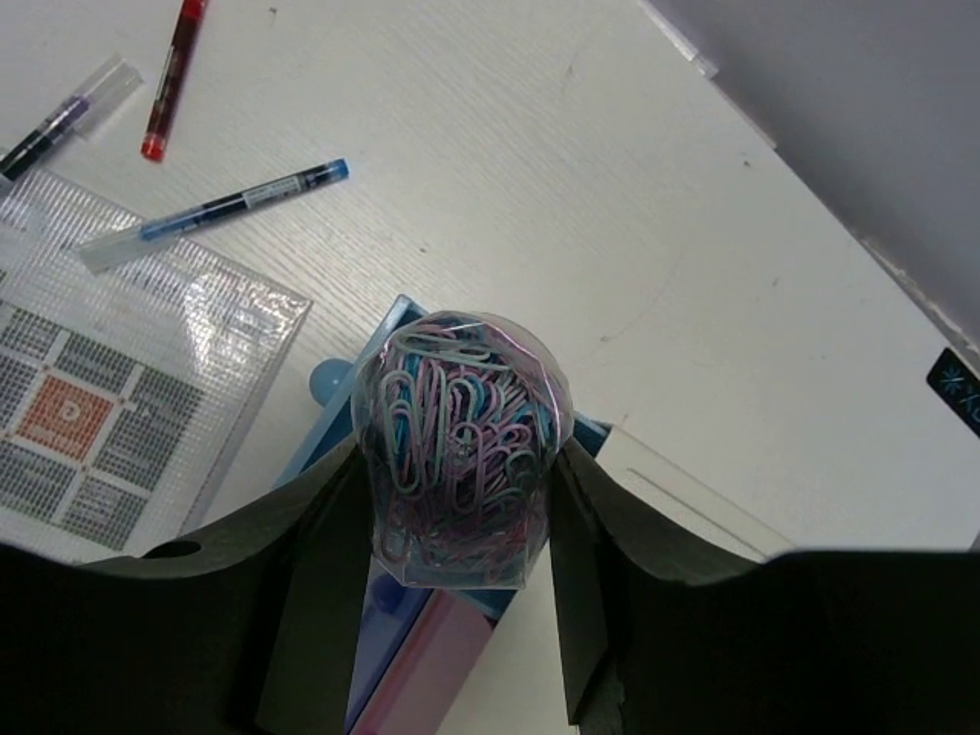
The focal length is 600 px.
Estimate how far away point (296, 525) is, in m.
0.086
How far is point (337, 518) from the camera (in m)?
0.102
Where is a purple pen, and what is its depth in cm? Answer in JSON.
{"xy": [114, 80], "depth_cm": 30.8}
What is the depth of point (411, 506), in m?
0.135
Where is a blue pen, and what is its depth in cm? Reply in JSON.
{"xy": [155, 236], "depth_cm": 30.7}
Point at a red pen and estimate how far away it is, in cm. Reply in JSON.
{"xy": [178, 69], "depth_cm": 31.2}
